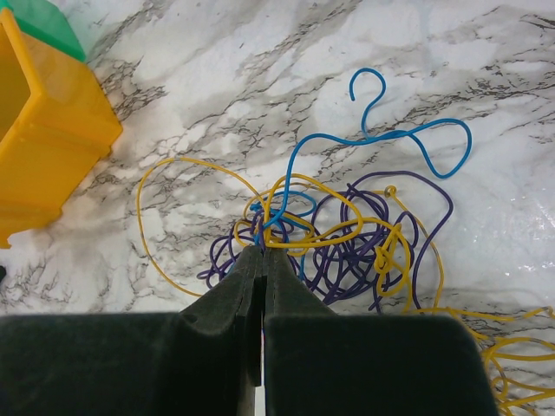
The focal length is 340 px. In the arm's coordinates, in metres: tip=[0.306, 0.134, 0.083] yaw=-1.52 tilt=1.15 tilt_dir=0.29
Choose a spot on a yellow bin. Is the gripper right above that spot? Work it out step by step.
Yellow bin: at (61, 126)
Where the gripper would land: (320, 262)
Gap right in the picture ≈ -0.195 m
Gap up in the picture ≈ 0.112 m
Picture right, in the arm's axes = (cos(yaw), sin(yaw)) = (cos(-1.52), sin(-1.52)) = (0.051, -0.999)
Picture up, in the arm's axes = (-sin(yaw), cos(yaw)) = (0.999, 0.051)
Move = gap right * picture right + gap up * picture up = -0.195 * (0.051, -0.999) + 0.112 * (0.999, 0.051) = (0.102, 0.201) m
New position = tip + move = (0.306, 0.134) + (0.102, 0.201) = (0.408, 0.335) m
Distance to move = sqrt(0.102^2 + 0.201^2) = 0.225 m
Lined up (within 0.02 m)? 0.225 >= 0.02, so no
